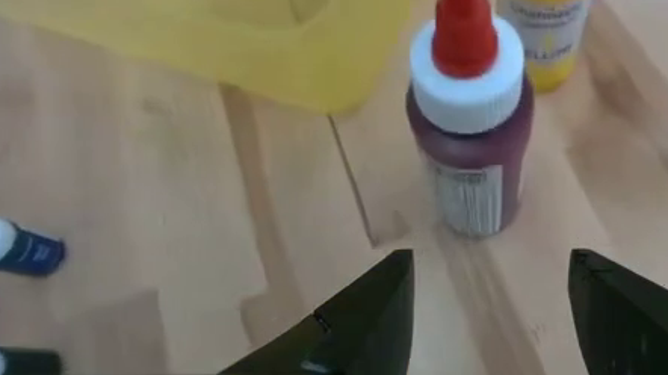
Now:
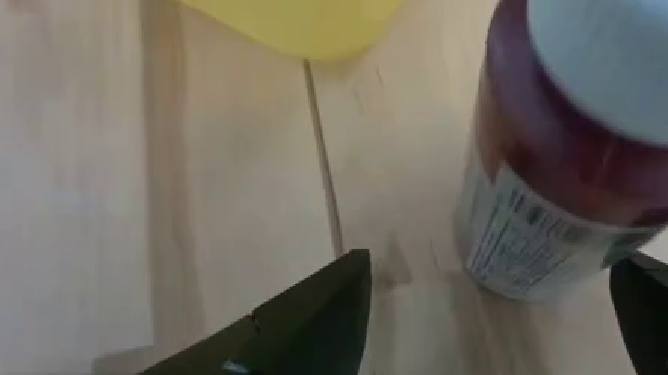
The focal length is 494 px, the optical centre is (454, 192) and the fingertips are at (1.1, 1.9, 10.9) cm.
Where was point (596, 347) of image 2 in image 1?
[528, 254]
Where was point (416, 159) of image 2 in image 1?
[403, 161]
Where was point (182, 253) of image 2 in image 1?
[274, 239]
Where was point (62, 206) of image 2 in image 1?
[198, 223]
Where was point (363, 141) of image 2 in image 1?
[370, 155]
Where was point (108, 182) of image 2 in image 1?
[223, 206]
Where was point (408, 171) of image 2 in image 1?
[400, 169]
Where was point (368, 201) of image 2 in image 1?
[378, 191]
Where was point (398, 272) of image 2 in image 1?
[402, 229]
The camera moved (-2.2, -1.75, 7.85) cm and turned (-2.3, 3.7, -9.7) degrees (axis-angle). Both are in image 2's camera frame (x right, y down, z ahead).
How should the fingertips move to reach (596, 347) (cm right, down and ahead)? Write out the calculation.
Same point in image 1: (528, 254)
Lens distortion: small
With the camera's turn undone = (528, 254) rotated by (2.3, -3.7, 9.7) degrees = (486, 242)
Disparity in x = 486 - 596 = -110 px
Pixels from centre = 486 - 454 = 32 px
Depth = (focal length · move right - pixels from centre · move ahead) / disparity = (494 · (-2.2) - 32 · 7.85) / (-110) = (-1086.8 - 251.2) / (-110) = -1338 / (-110) = 12.2 cm
Right of the camera = (x - centre x) · depth / focal length = (596 - 454) · 12.2 / 494 = 3.5 cm
Down from the camera = (y - centre y) · depth / focal length = (347 - 192) · 12.2 / 494 = 3.8 cm
Offset = (right, down, depth) - fingertips = (3.5, 3.8, 12.2) - (1.1, 1.9, 10.9) = (2.4, 1.9, 1.3) cm
Between the fingers? no
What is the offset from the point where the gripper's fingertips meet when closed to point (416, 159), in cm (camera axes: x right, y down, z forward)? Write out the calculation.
Same point in image 1: (403, 161)
Lens distortion: small
With the camera's turn undone = (403, 161) rotated by (2.3, -3.7, 9.7) degrees = (378, 130)
Disparity in x = 378 - 416 = -38 px
Pixels from centre = 378 - 454 = -76 px
Depth = (focal length · move right - pixels from centre · move ahead) / disparity = (494 · (-2.2) - (-76) · 7.85) / (-38) = (-1086.8 - (-596.6)) / (-38) = -490.2 / (-38) = 12.9 cm
Right of the camera = (x - centre x) · depth / focal length = (416 - 454) · 12.9 / 494 = -1.0 cm
Down from the camera = (y - centre y) · depth / focal length = (159 - 192) · 12.9 / 494 = -0.9 cm
Offset = (right, down, depth) - fingertips = (-1.0, -0.9, 12.9) - (1.1, 1.9, 10.9) = (-2.1, -2.8, 2.0) cm
Between the fingers? no
